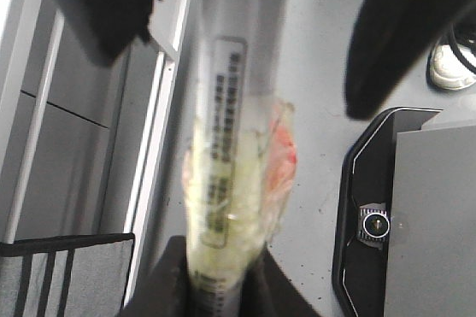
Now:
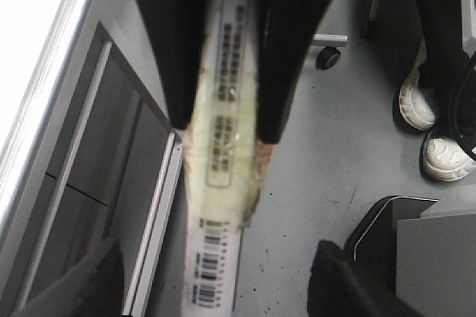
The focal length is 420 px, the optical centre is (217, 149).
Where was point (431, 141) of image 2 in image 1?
[440, 48]
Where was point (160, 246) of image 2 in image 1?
[157, 163]
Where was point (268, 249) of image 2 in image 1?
hidden
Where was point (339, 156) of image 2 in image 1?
[343, 68]
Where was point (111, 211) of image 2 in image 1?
[112, 131]
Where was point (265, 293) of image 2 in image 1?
hidden
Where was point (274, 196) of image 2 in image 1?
hidden
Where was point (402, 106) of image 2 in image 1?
hidden
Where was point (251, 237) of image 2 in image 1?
hidden
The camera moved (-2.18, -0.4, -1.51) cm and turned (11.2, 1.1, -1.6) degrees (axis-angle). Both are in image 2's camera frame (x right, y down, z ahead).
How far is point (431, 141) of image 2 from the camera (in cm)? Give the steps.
In image 1: (440, 48)
Lens distortion: small
With the camera's turn undone = (440, 48) rotated by (-11.2, -1.1, 1.6) degrees = (426, 138)
Parallax in x = 426 - 431 = -5 px, too small to triangulate
Depth by eye ≈ 98.1 cm
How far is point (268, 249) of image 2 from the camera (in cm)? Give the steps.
In image 1: hidden, so can't triangulate
Depth by eye ≈ 104.6 cm
